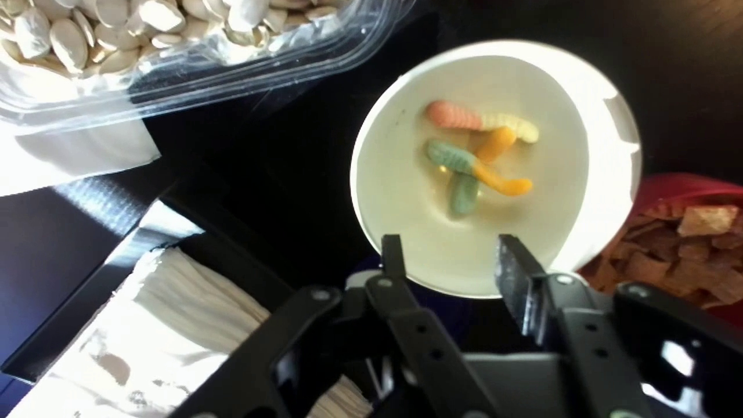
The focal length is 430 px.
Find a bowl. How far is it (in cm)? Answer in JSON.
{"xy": [400, 204], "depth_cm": 20.0}
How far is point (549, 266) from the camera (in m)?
0.195
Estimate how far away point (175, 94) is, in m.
0.163
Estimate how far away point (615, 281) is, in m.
0.248
